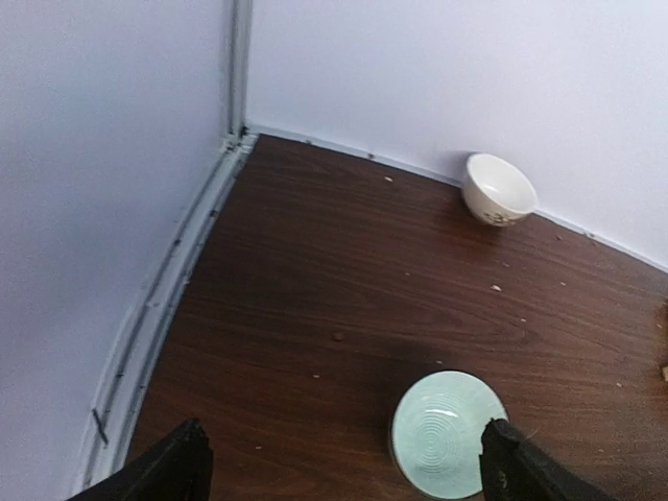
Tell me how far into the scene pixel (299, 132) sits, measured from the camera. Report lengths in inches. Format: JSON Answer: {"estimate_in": 20.6}
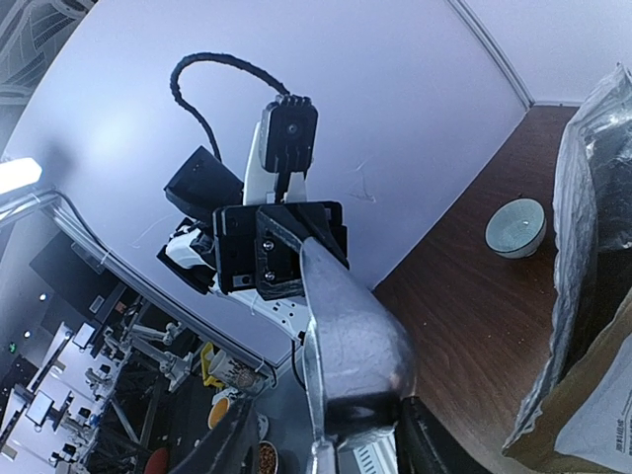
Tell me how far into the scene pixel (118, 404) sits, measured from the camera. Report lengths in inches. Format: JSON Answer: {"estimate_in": 111.7}
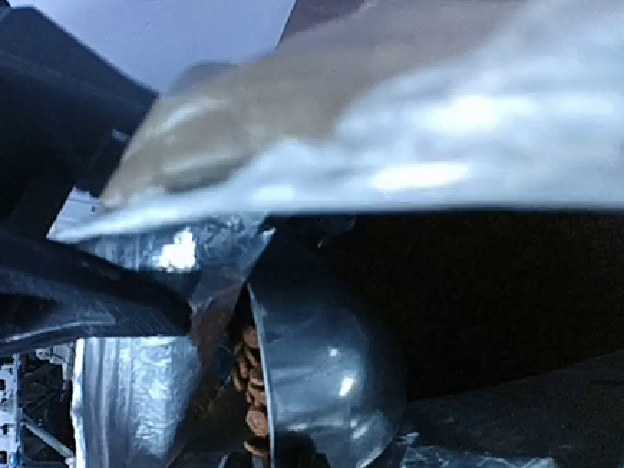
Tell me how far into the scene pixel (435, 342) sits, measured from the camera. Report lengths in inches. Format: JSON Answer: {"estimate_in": 14.4}
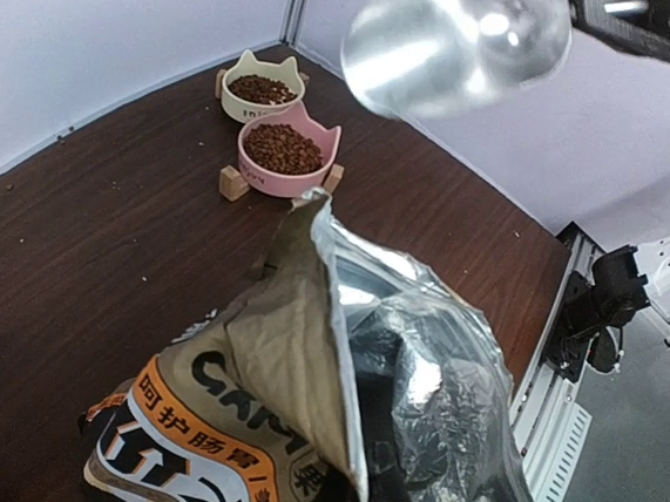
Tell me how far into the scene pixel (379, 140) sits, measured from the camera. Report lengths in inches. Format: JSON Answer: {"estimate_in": 24.9}
